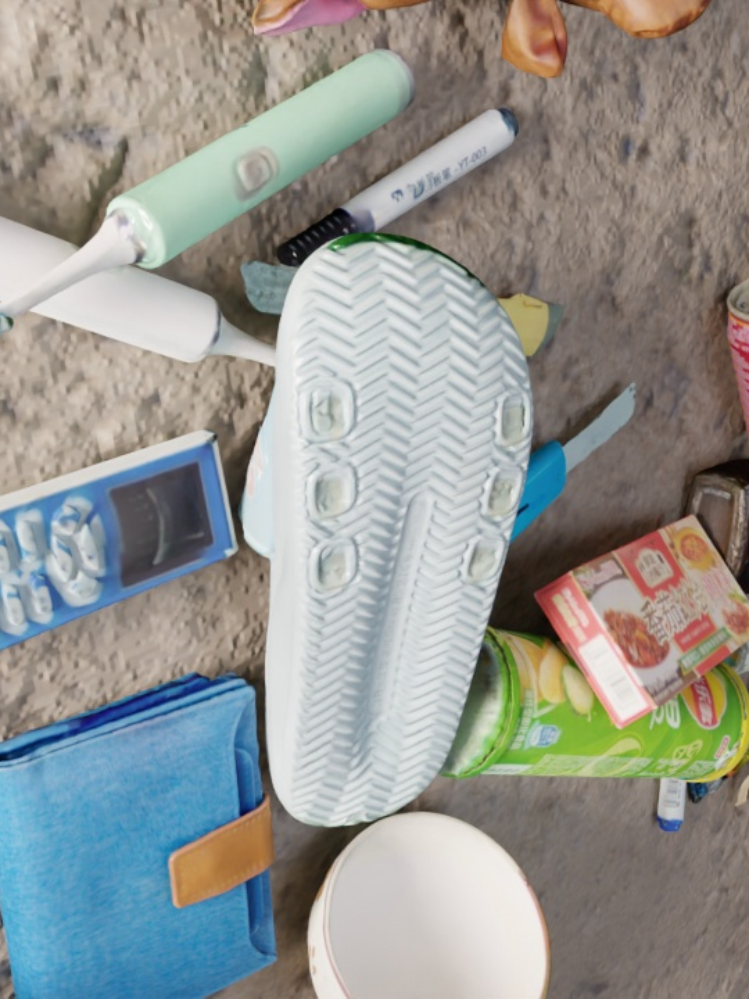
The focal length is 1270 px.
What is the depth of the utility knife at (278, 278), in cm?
53.7
